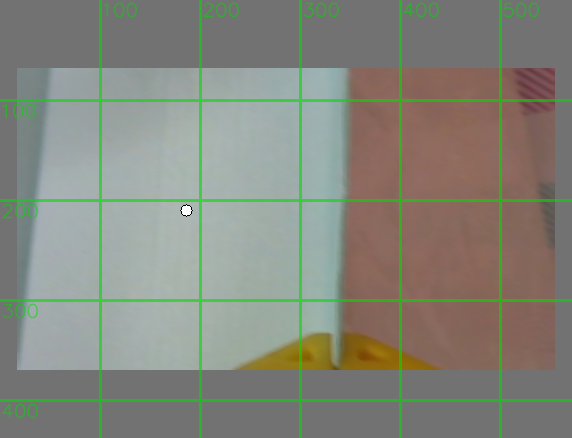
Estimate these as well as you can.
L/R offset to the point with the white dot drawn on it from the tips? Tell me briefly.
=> I'd say 6.4 centimetres left.
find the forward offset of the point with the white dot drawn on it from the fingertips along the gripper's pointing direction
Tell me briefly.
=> 9.3 centimetres more.
